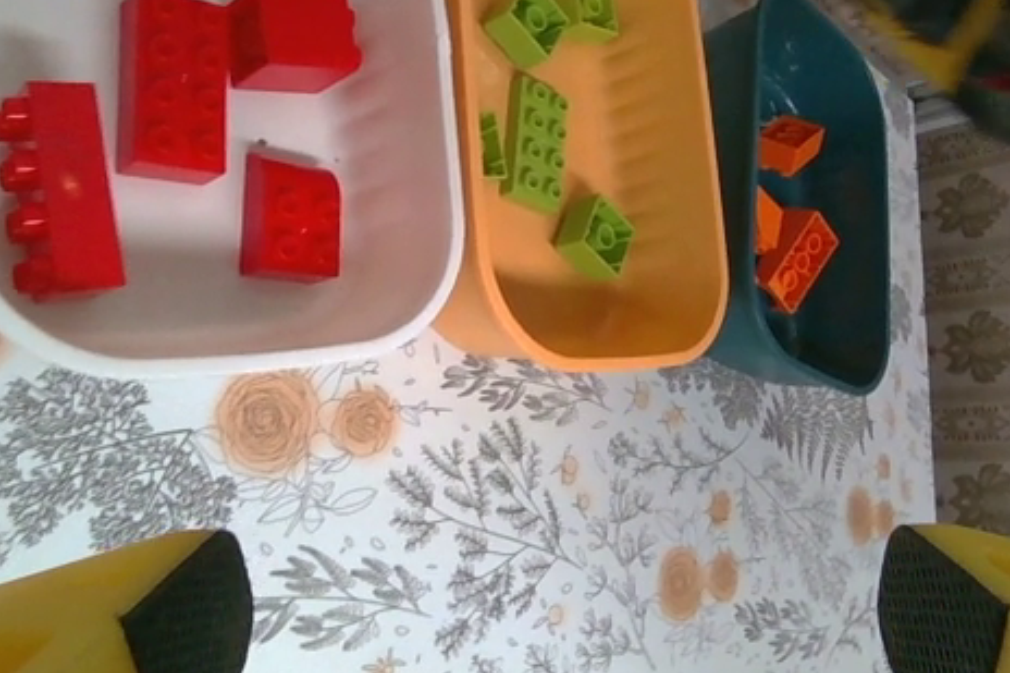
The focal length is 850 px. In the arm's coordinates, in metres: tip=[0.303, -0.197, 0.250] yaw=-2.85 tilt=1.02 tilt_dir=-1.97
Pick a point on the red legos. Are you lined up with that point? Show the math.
Red legos: at (170, 112)
Going straight down, the gripper lands at: (3, 520)
Gap right in the picture ~ 0.026 m
Gap up in the picture ~ 0.133 m
Picture right, in the arm's axes = (cos(yaw), sin(yaw)) = (cos(-2.85), sin(-2.85)) = (-0.958, -0.287)
Picture up, in the arm's axes = (-sin(yaw), cos(yaw)) = (0.287, -0.958)
Move = gap right * picture right + gap up * picture up = 0.026 * (-0.958, -0.287) + 0.133 * (0.287, -0.958) = (0.013, -0.135) m
New position = tip + move = (0.303, -0.197) + (0.013, -0.135) = (0.316, -0.332) m
Distance to move = sqrt(0.013**2 + (-0.135)**2) = 0.136 m
Lined up (within 0.02 m)? 0.136 >= 0.02, so no
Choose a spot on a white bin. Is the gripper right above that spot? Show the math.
White bin: at (414, 168)
Going straight down, the gripper lands at: (3, 520)
Gap right in the picture ~ 0.110 m
Gap up in the picture ~ 0.127 m
Picture right, in the arm's axes = (cos(yaw), sin(yaw)) = (cos(-2.85), sin(-2.85)) = (-0.958, -0.287)
Picture up, in the arm's axes = (-sin(yaw), cos(yaw)) = (0.287, -0.958)
Move = gap right * picture right + gap up * picture up = 0.110 * (-0.958, -0.287) + 0.127 * (0.287, -0.958) = (-0.069, -0.153) m
New position = tip + move = (0.303, -0.197) + (-0.069, -0.153) = (0.234, -0.350) m
Distance to move = sqrt((-0.069)**2 + (-0.153)**2) = 0.168 m
Lined up (within 0.02 m)? 0.168 >= 0.02, so no
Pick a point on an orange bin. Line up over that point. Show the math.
Orange bin: at (647, 59)
Going straight down, the gripper lands at: (3, 520)
Gap right in the picture ~ 0.266 m
Gap up in the picture ~ 0.231 m
Picture right, in the arm's axes = (cos(yaw), sin(yaw)) = (cos(-2.85), sin(-2.85)) = (-0.958, -0.287)
Picture up, in the arm's axes = (-sin(yaw), cos(yaw)) = (0.287, -0.958)
Move = gap right * picture right + gap up * picture up = 0.266 * (-0.958, -0.287) + 0.231 * (0.287, -0.958) = (-0.189, -0.298) m
New position = tip + move = (0.303, -0.197) + (-0.189, -0.298) = (0.114, -0.495) m
Distance to move = sqrt((-0.189)**2 + (-0.298)**2) = 0.353 m
Lined up before the move (within 0.02 m)? 0.353 >= 0.02, so no
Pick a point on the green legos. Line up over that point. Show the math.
Green legos: at (540, 136)
Going straight down, the gripper lands at: (3, 520)
Gap right in the picture ~ 0.209 m
Gap up in the picture ~ 0.178 m
Picture right, in the arm's axes = (cos(yaw), sin(yaw)) = (cos(-2.85), sin(-2.85)) = (-0.958, -0.287)
Picture up, in the arm's axes = (-sin(yaw), cos(yaw)) = (0.287, -0.958)
Move = gap right * picture right + gap up * picture up = 0.209 * (-0.958, -0.287) + 0.178 * (0.287, -0.958) = (-0.149, -0.231) m
New position = tip + move = (0.303, -0.197) + (-0.149, -0.231) = (0.154, -0.428) m
Distance to move = sqrt((-0.149)**2 + (-0.231)**2) = 0.275 m
Lined up before the move (within 0.02 m)? 0.275 >= 0.02, so no
